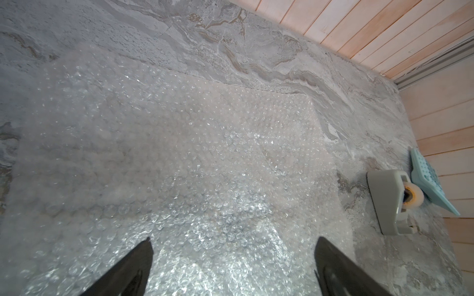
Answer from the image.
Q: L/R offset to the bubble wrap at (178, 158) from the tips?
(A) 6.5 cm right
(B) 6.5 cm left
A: (B) 6.5 cm left
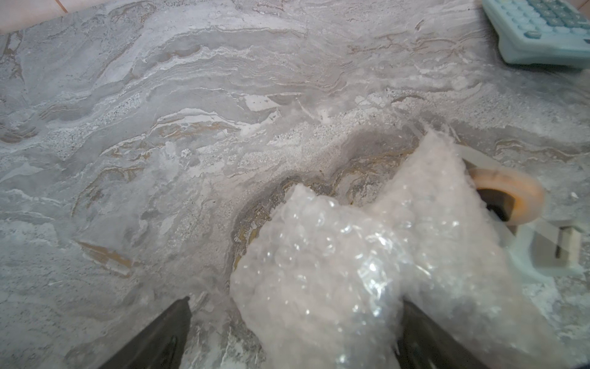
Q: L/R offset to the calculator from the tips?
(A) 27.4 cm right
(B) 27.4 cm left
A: (A) 27.4 cm right
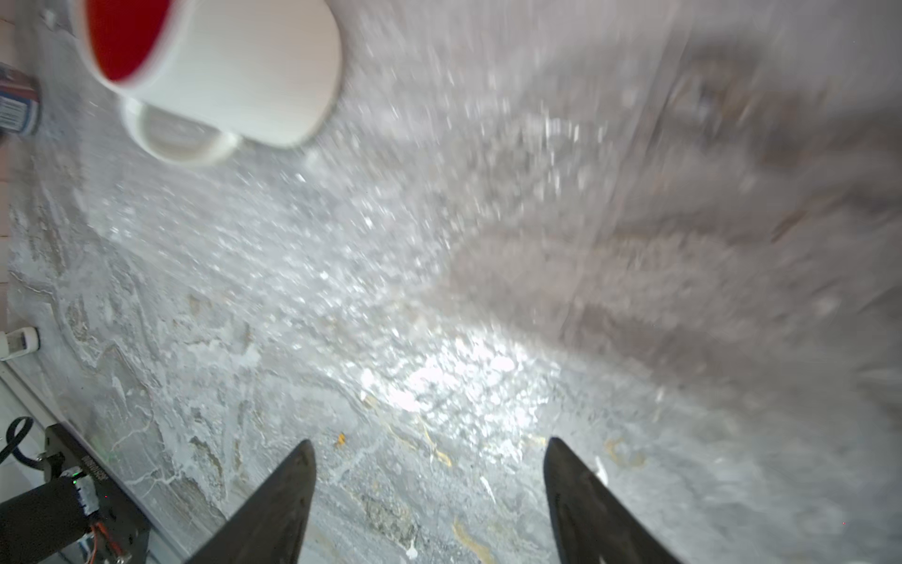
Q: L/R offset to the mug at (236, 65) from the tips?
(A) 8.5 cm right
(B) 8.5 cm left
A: (B) 8.5 cm left
